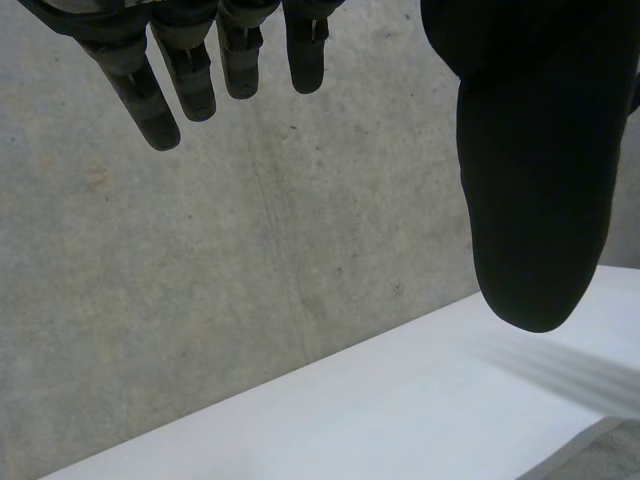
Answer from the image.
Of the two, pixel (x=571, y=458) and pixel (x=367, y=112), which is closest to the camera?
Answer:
Pixel (x=571, y=458).
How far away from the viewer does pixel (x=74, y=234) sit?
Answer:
58 centimeters.
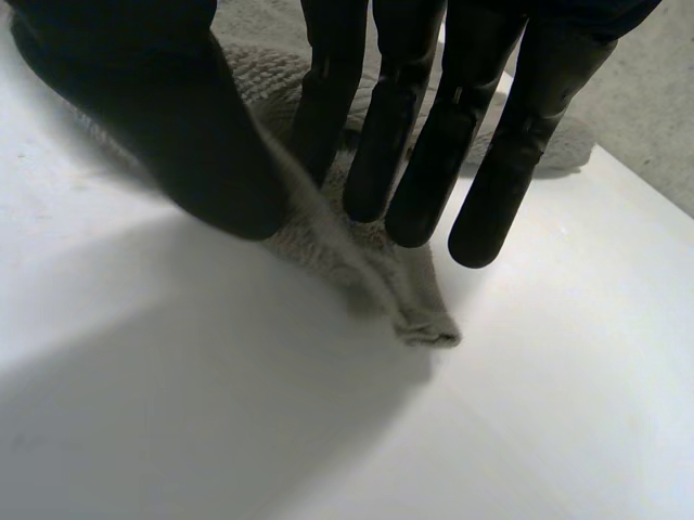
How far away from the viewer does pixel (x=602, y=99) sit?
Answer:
53 centimeters.
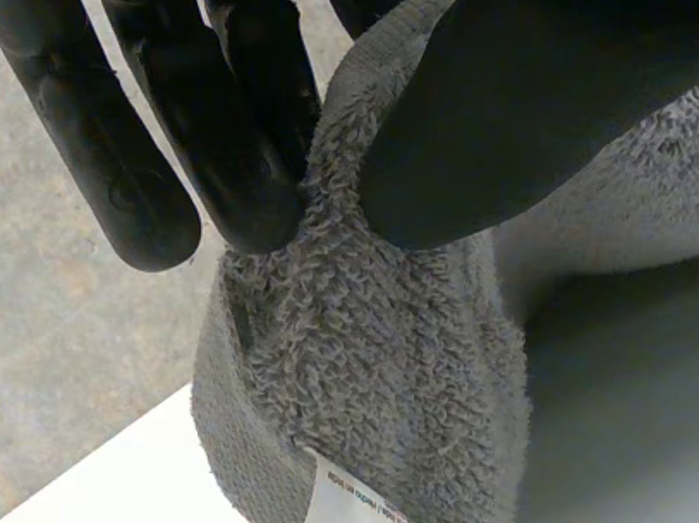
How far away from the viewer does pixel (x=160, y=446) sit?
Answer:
57 centimeters.
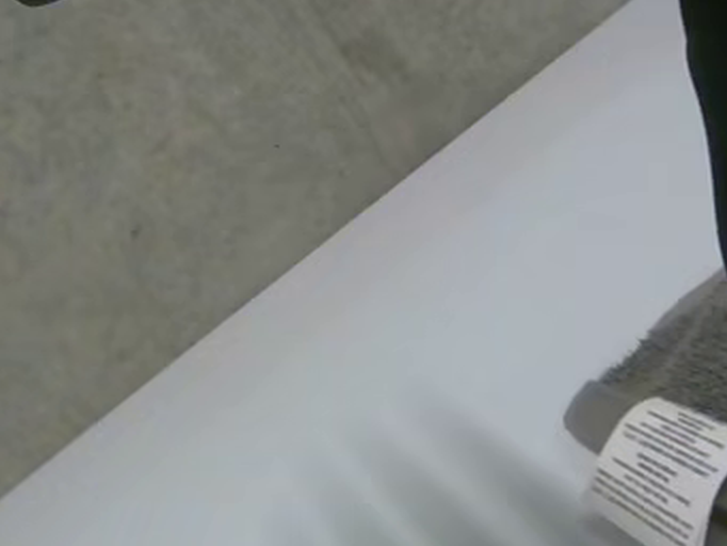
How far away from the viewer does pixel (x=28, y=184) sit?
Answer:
61 centimeters.
